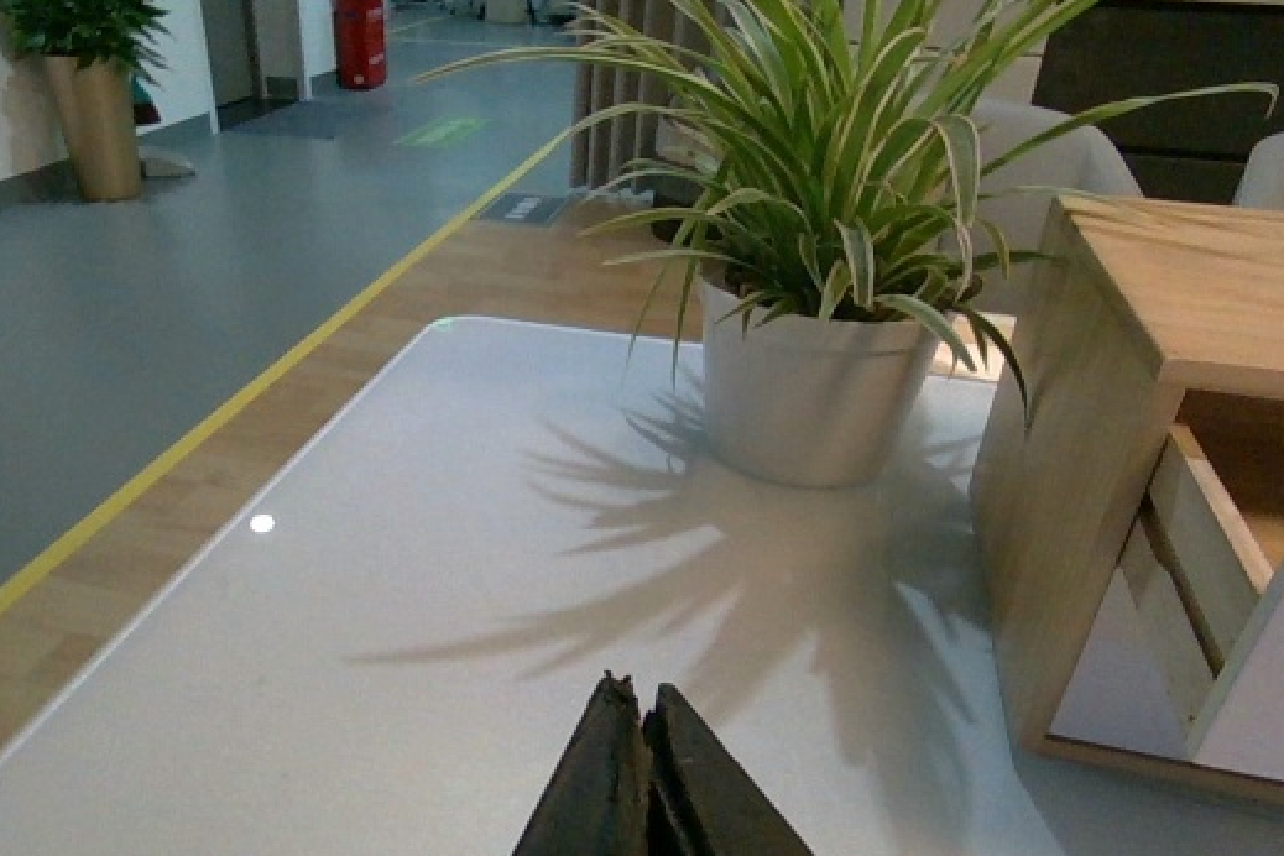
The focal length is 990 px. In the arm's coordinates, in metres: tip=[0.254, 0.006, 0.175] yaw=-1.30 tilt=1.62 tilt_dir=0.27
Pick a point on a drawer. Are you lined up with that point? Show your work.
Drawer: at (1230, 555)
Where the gripper would land if lowered straight down: below the image
Offset right in the image ≈ 0.215 m
Offset up in the image ≈ 0.190 m
Image right, in the arm's axes = (cos(yaw), sin(yaw)) = (cos(-1.30), sin(-1.30)) = (0.267, -0.964)
Image up, in the arm's axes = (-sin(yaw), cos(yaw)) = (0.964, 0.267)
Move = offset right × image right + offset up × image up = 0.215 × (0.267, -0.964) + 0.190 × (0.964, 0.267) = (0.241, -0.157) m
Target = tip + move = (0.254, 0.006) + (0.241, -0.157) = (0.495, -0.151) m
Length of the move = √(0.241² + (-0.157)²) = 0.288 m
Lined up (within 0.02 m)? 0.288 ≥ 0.02, so no
